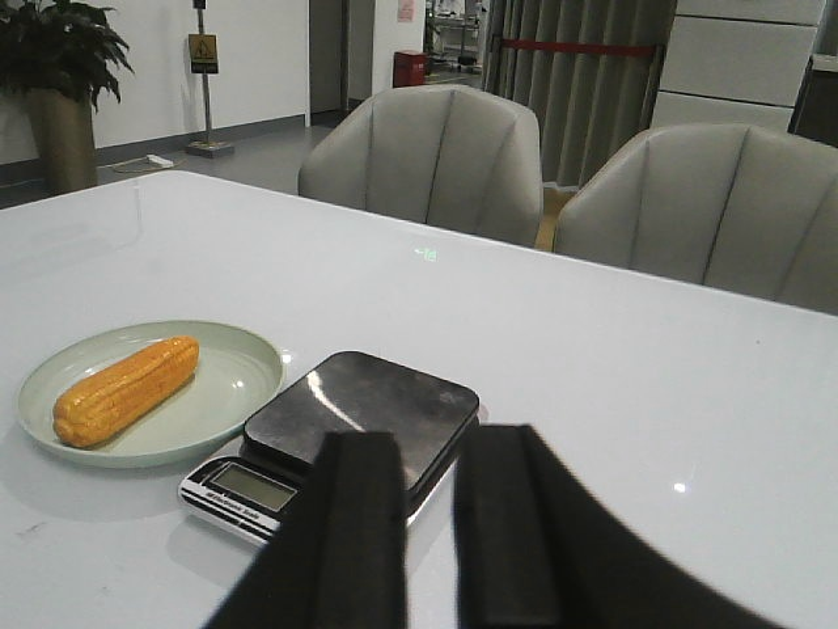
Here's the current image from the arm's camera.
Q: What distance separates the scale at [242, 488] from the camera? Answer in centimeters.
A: roughly 41.7 centimeters
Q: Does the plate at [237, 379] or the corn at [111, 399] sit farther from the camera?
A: the plate
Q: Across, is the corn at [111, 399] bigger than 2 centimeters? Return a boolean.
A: true
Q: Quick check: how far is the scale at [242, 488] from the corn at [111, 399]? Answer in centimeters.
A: roughly 12.9 centimeters
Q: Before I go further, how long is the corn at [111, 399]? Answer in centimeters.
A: roughly 11.9 centimeters
